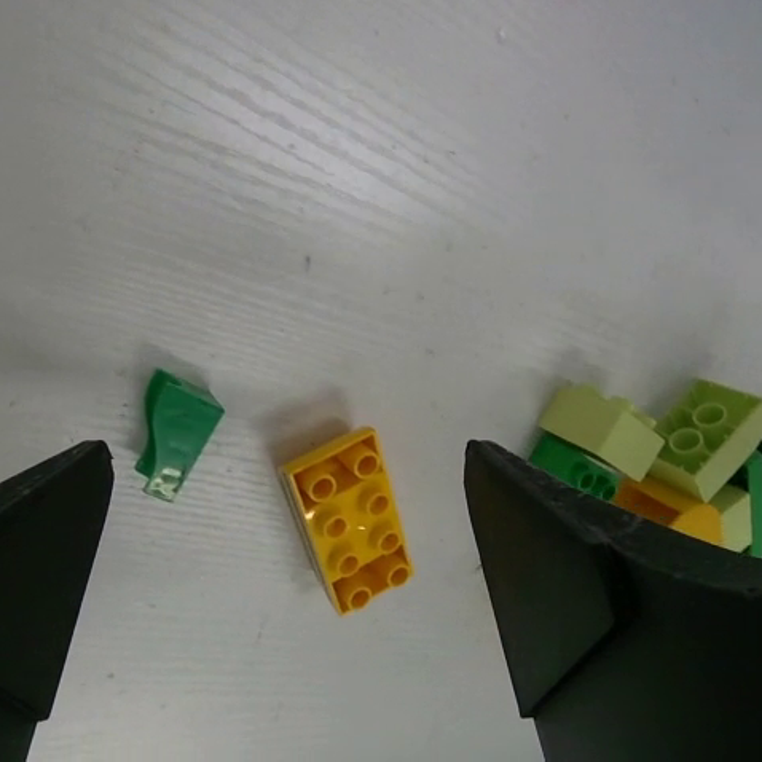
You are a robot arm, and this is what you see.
Suppose the dark green lego at (184, 412) gets flicked horizontally so it crosses the whole picture before leaving. Does it go left or right?
right
If you trim the photo inward from its left edge, which gets cut off first, the dark green lego at (184, 412) or the orange-yellow brick at (337, 483)?
the dark green lego
